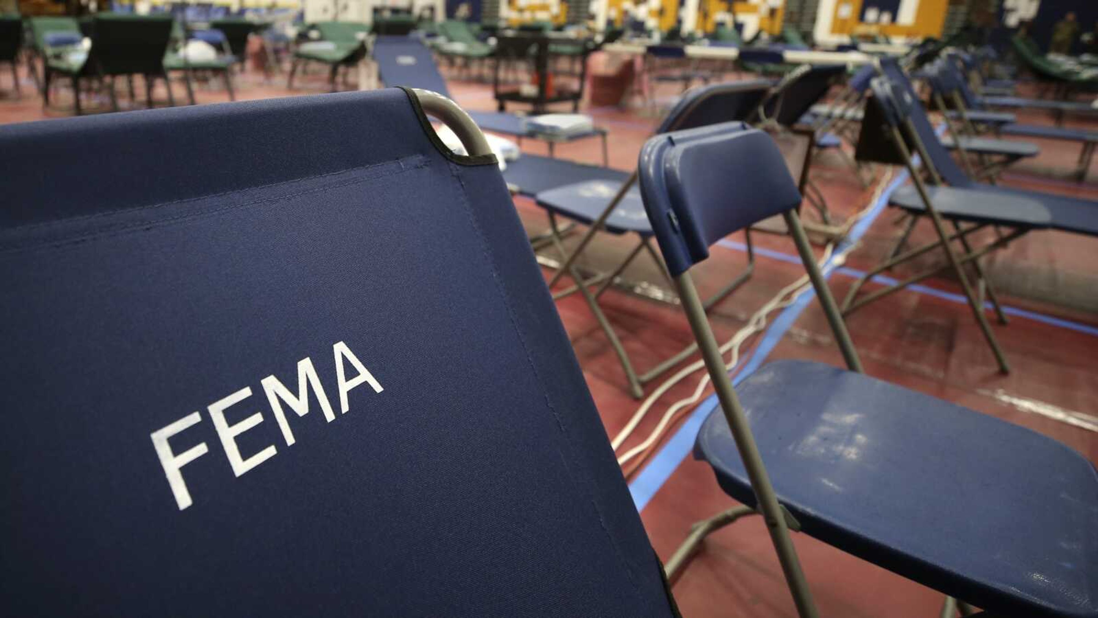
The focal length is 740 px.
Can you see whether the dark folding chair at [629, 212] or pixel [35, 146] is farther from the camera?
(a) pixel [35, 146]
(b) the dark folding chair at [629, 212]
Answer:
b
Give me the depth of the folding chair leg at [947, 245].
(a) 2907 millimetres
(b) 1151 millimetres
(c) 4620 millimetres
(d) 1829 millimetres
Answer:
d
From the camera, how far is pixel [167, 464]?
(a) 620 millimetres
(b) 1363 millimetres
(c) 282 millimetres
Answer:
a
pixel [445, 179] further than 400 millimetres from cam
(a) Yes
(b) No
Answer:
a
